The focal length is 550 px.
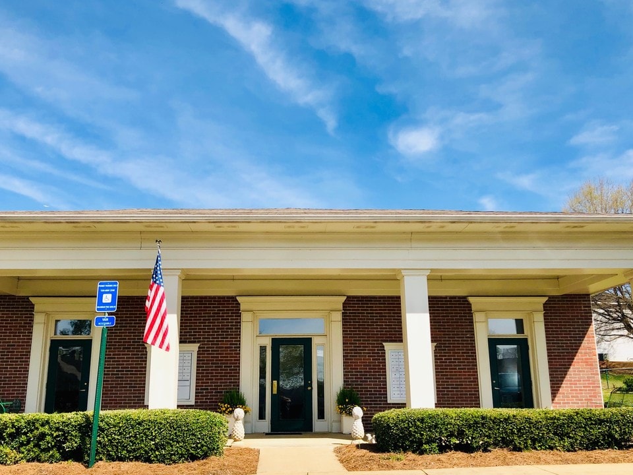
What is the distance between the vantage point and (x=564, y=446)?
8567 millimetres

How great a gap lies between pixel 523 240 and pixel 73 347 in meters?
9.94

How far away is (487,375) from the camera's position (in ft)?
41.5

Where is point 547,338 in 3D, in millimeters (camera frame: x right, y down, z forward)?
(5419, 2376, 13019)

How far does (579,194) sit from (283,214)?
877 inches

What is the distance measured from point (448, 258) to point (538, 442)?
3.34m

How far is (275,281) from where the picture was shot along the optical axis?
12560mm

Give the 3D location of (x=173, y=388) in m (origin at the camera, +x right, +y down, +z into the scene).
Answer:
(-2.45, 2.59, 9.36)

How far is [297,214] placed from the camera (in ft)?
32.4

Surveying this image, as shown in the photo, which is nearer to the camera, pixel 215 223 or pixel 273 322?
pixel 215 223

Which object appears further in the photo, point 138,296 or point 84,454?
point 138,296

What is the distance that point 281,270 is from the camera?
33.5 feet

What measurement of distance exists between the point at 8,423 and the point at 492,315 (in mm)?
10084

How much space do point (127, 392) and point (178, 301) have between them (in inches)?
143

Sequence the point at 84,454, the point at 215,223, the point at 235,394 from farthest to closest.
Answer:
the point at 235,394 → the point at 215,223 → the point at 84,454

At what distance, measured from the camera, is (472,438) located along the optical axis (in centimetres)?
849

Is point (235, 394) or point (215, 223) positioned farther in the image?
point (235, 394)

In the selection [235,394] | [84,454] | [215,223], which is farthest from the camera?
[235,394]

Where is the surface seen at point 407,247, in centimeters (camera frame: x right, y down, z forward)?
(167, 18, 1016)

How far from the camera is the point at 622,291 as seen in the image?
26657 mm

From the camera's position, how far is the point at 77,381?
12300mm

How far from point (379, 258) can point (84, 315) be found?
23.2 feet

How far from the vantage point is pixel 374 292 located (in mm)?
12800
